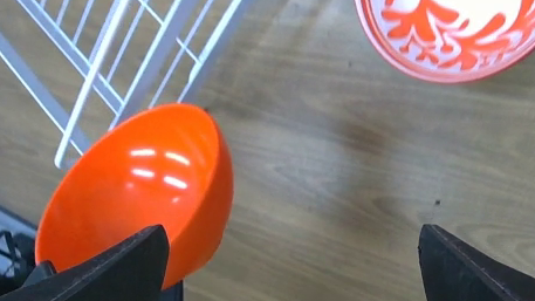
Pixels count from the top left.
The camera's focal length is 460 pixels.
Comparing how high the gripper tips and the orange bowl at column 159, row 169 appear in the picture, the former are lower.
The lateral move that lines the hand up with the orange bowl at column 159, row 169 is 8 cm left.
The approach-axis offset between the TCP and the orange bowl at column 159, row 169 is 9 cm.
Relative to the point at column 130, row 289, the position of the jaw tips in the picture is higher.
